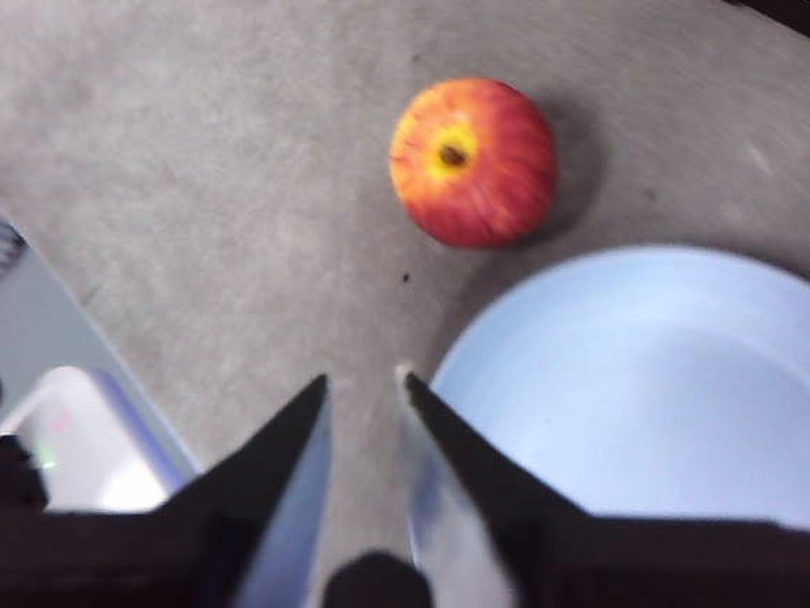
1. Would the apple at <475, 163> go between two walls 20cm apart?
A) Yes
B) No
A
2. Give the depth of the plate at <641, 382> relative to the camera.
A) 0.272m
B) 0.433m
A
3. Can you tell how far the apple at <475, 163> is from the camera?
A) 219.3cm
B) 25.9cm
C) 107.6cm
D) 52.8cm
B
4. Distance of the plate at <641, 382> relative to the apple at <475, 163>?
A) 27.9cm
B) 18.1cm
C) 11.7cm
C
